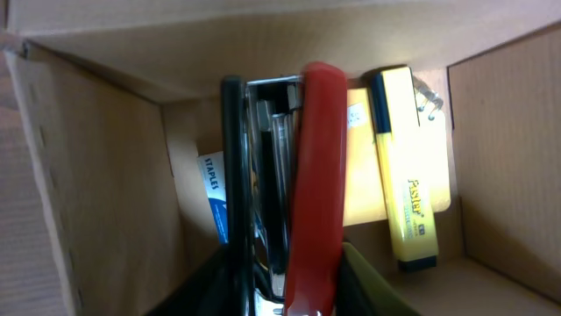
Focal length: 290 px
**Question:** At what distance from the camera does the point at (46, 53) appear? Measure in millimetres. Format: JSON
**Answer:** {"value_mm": 71}

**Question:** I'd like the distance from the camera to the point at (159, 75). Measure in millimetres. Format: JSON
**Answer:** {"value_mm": 107}

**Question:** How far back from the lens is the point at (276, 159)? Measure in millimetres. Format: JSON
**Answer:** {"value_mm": 85}

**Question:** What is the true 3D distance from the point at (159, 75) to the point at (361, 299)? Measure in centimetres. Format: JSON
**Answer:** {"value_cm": 10.0}

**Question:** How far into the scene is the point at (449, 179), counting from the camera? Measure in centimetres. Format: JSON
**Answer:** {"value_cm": 18.4}

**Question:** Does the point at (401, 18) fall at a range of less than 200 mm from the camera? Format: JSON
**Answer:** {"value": true}

